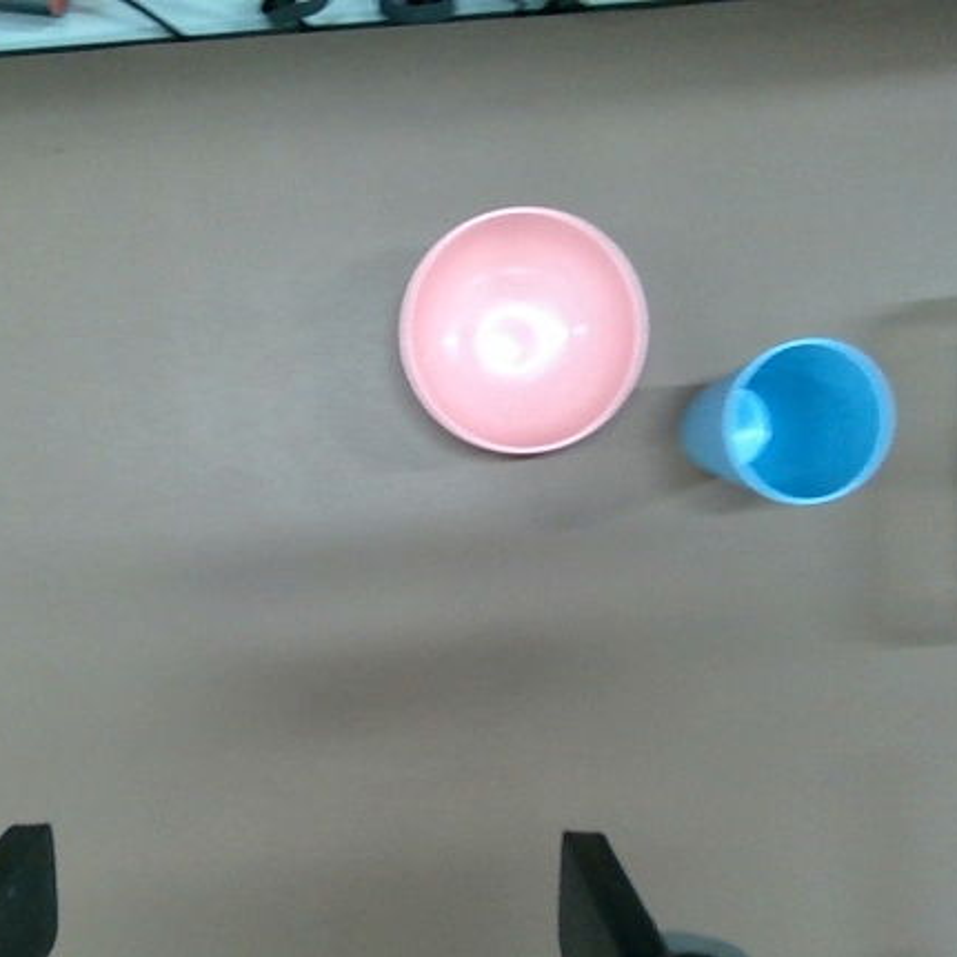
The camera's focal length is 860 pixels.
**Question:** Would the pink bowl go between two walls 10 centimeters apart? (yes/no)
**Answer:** No.

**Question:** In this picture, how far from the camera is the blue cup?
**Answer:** 49.3 centimeters.

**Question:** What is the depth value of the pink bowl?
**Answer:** 52.4 centimeters.

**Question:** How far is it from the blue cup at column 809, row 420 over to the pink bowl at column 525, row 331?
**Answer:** 17.2 centimeters.

